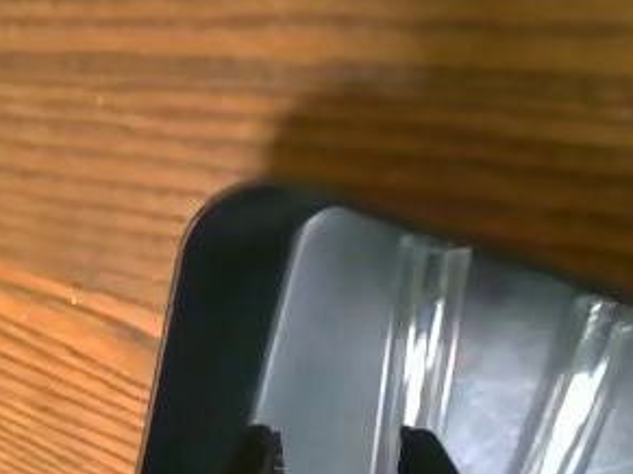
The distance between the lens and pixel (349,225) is 183 millimetres.
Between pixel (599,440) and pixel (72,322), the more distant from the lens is pixel (72,322).
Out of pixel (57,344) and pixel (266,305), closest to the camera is pixel (266,305).
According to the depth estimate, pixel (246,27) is 189 millimetres from the camera.
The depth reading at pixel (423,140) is 177 millimetres.
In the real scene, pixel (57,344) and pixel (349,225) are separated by 103 millimetres, point to point.
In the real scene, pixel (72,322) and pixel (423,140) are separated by 120 millimetres, point to point.
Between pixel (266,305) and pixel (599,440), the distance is 90 millimetres.
